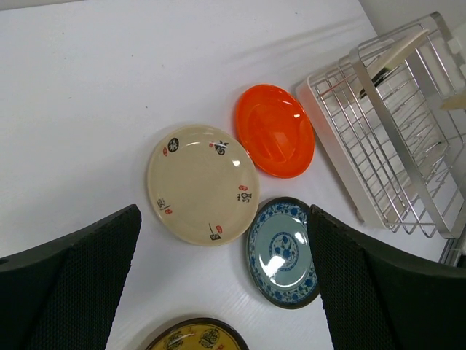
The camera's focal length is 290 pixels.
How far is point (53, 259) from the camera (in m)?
0.079
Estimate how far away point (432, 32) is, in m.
0.598
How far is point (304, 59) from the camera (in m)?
0.538
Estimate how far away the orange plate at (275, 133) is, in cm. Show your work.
Real span ≈ 15.0 cm
Edges: (247, 90), (303, 171)
Apparent span = sqrt((303 - 247)^2 + (171 - 90)^2) = 98 px
Distance = focal length * real span / apparent span = 290 * 15.0 / 98 = 44.4 cm
